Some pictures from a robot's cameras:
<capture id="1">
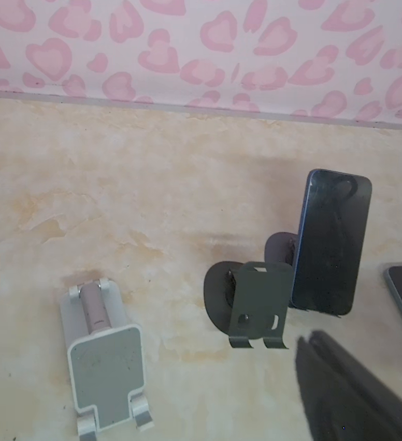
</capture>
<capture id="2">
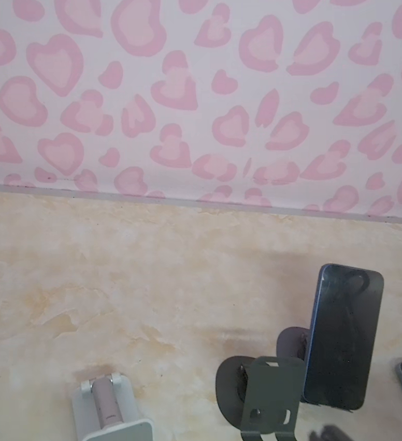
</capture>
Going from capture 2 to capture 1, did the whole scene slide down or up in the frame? up
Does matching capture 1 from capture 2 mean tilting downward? yes
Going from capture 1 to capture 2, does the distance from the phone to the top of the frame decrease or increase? increase
